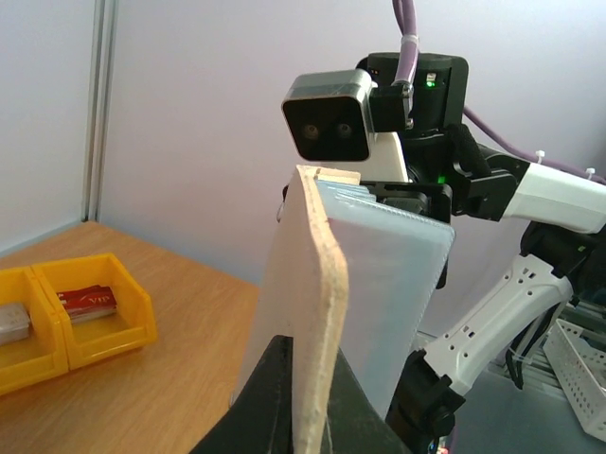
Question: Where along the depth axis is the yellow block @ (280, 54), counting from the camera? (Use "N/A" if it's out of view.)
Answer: N/A

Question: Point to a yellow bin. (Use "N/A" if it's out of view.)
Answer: (105, 345)

